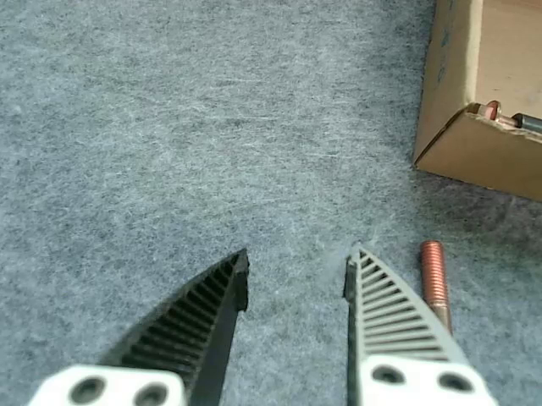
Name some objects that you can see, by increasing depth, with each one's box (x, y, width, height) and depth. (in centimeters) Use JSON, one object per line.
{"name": "copper threaded bolt", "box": [421, 240, 31, 93], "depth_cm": 16.6}
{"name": "black cylindrical part", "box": [512, 113, 30, 21], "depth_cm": 18.5}
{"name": "cardboard box", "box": [414, 0, 128, 200], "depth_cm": 22.4}

